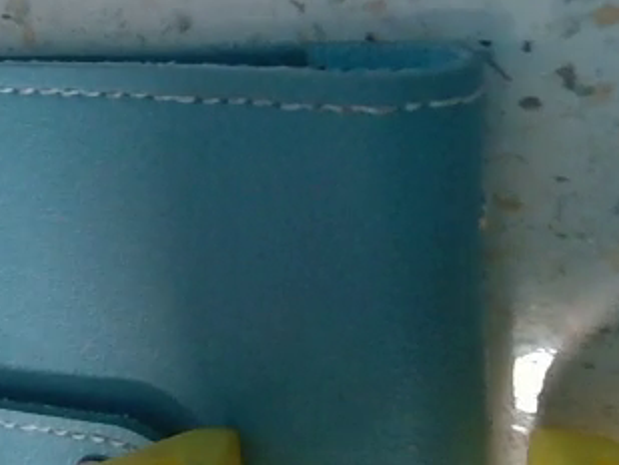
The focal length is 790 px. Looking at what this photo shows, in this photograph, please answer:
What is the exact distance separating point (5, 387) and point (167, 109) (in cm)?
5.1

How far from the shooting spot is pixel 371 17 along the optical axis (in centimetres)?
8.2

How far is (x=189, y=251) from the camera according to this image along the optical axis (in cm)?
8.6

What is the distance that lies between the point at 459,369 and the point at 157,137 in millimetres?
40

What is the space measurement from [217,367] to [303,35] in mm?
39

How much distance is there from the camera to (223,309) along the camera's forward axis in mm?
87

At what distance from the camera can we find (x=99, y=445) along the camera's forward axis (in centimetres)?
10.2

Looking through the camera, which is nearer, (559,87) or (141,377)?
(559,87)

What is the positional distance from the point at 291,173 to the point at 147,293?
2.5 cm

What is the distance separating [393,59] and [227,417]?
4.6 centimetres

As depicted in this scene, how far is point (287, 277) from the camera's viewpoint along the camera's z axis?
8.2 cm

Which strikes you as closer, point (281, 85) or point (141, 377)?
point (281, 85)

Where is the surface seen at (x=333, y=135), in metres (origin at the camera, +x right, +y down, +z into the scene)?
(0.002, -0.009, 0.073)

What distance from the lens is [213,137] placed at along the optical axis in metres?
0.079

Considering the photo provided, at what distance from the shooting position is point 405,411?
3.32 inches

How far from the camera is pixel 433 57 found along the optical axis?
78mm

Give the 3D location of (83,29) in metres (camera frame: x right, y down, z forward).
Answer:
(-0.027, -0.025, 0.096)

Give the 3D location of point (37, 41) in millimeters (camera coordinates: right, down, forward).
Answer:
(-34, -24, 99)

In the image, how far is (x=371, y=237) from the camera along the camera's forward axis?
0.250ft
